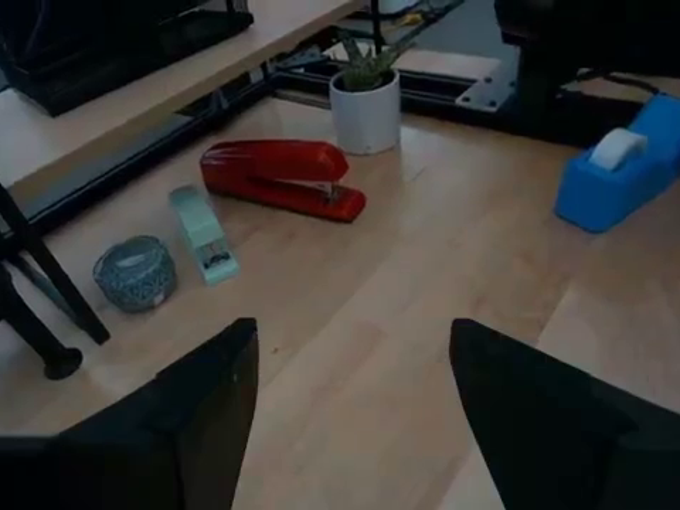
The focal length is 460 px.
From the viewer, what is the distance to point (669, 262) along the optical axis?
35.2cm

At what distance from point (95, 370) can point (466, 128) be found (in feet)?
1.46

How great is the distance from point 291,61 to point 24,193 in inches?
19.85

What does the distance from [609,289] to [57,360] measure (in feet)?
1.35

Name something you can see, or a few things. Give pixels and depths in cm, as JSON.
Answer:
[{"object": "green plant", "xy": [367, 104], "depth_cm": 47.1}, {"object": "red stapler", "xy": [285, 176], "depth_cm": 43.1}, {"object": "pale green stapler", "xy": [204, 237], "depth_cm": 37.2}, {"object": "round grey tape roll", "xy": [133, 272], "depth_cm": 35.5}]

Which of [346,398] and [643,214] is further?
[643,214]

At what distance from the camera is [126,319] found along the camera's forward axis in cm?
37.4

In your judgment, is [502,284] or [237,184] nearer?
[502,284]

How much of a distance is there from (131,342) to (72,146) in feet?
0.51

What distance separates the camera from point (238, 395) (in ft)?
0.27

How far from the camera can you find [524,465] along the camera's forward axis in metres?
0.08

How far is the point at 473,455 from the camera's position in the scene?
0.871 ft

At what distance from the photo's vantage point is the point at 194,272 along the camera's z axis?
1.331ft

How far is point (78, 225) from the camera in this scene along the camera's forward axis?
48.8 centimetres

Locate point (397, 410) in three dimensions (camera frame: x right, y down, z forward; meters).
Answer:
(0.036, 0.098, 0.291)

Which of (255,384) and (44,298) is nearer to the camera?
(255,384)

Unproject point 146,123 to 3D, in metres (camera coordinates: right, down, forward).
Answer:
(-0.140, -0.095, 0.324)

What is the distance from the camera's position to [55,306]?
0.39 metres
